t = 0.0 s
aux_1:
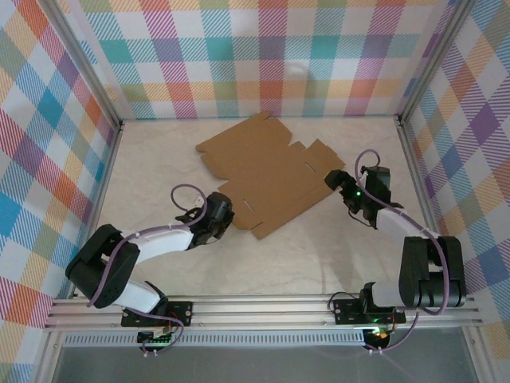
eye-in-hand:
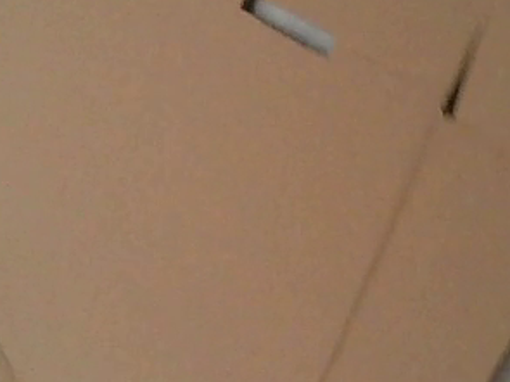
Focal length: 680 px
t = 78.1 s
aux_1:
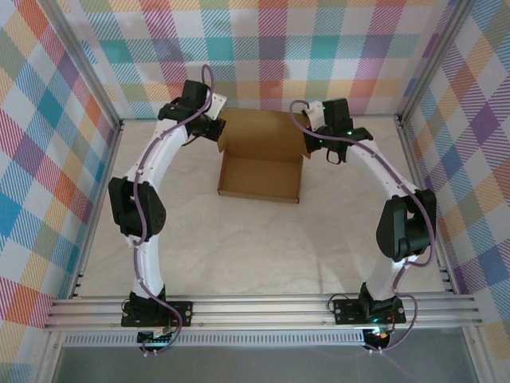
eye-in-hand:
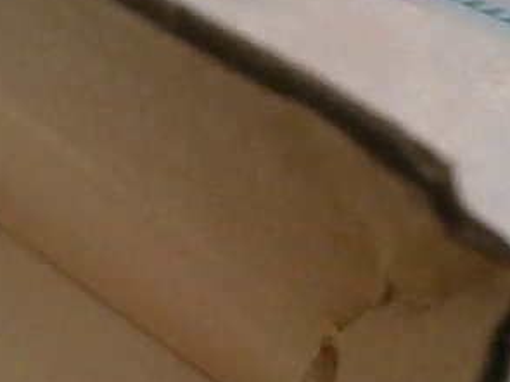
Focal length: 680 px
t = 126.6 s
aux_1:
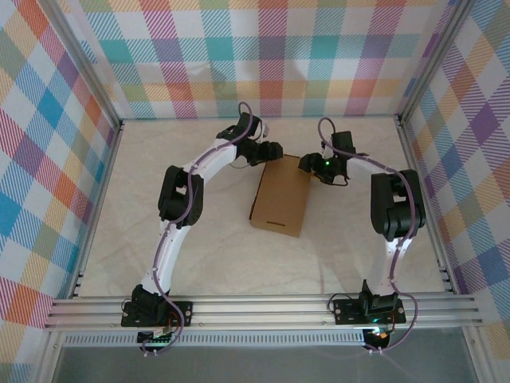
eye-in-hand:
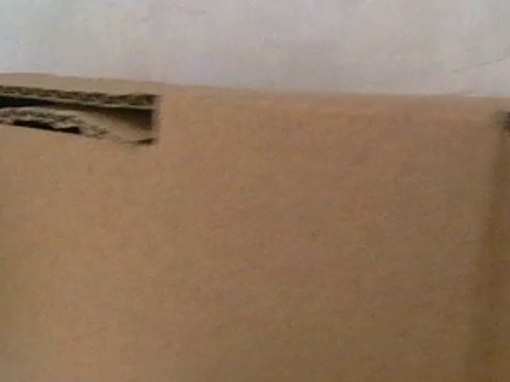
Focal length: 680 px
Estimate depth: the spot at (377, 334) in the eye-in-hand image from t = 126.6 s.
approx. 77 millimeters
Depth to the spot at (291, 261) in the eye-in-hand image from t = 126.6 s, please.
approx. 84 millimeters
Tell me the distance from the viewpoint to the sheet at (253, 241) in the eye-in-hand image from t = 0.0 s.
approx. 246 millimeters
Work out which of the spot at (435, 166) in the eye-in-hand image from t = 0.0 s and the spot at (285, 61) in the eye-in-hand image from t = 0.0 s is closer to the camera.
the spot at (435, 166) in the eye-in-hand image from t = 0.0 s
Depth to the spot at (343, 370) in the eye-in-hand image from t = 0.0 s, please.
approx. 207 millimeters
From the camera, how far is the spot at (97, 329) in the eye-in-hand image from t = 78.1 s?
approx. 299 millimeters
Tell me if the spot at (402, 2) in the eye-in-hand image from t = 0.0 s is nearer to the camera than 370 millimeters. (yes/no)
yes
